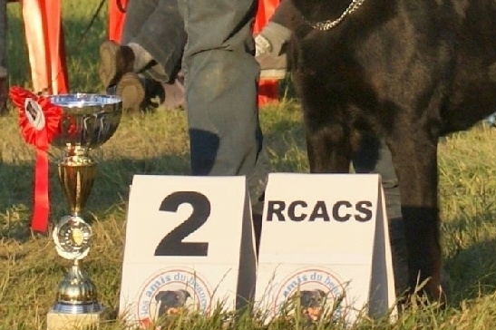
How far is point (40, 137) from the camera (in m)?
7.648
